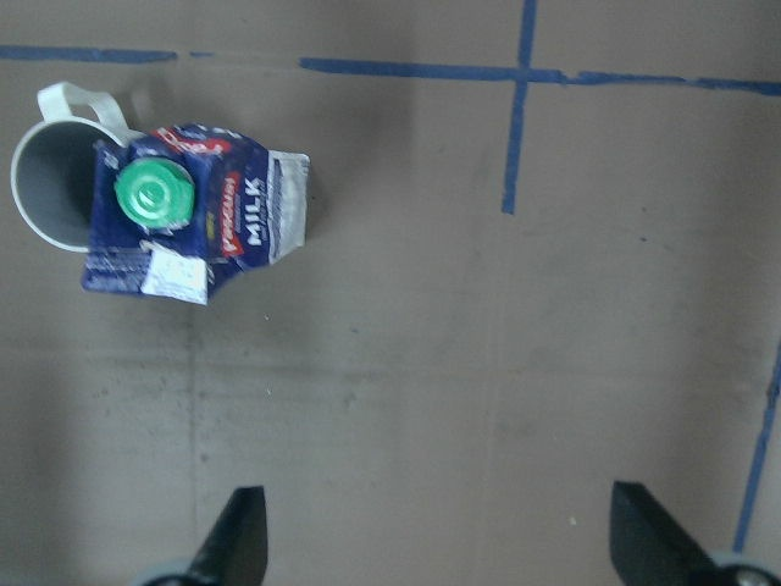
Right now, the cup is 352 millimeters from the gripper tips.
